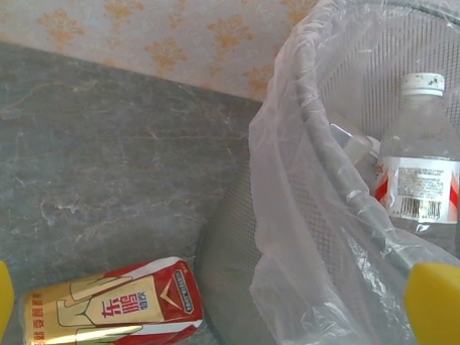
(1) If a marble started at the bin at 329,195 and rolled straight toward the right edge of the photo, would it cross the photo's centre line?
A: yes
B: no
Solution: B
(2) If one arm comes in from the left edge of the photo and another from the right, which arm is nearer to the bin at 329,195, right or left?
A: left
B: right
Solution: B
